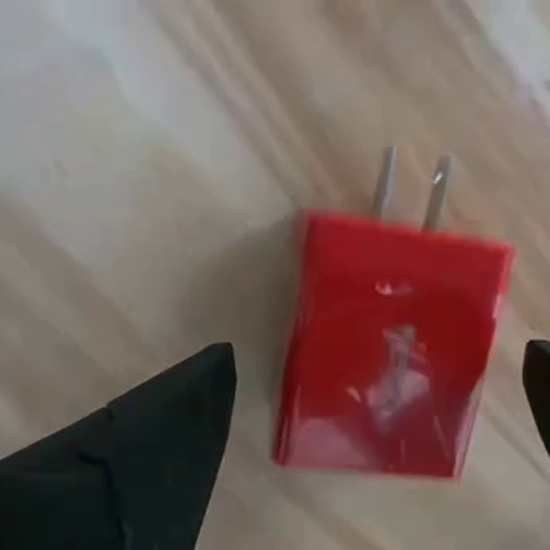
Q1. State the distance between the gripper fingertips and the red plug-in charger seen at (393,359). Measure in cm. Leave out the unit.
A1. 0.6

